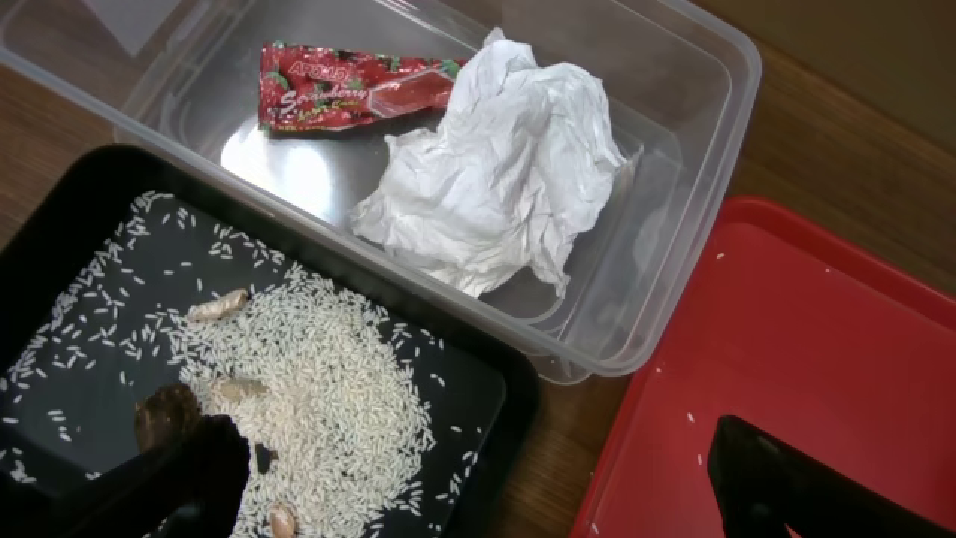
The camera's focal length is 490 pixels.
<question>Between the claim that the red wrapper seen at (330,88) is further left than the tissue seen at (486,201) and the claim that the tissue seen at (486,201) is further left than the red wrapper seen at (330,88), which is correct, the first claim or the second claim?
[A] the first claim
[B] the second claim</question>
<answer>A</answer>
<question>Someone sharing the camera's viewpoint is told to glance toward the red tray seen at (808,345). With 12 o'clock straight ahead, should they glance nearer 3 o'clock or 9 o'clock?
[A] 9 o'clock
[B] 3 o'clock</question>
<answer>B</answer>
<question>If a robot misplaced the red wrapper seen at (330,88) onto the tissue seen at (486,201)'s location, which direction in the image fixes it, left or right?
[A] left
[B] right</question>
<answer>A</answer>
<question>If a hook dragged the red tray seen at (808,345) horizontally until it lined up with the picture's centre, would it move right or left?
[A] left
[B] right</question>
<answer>A</answer>
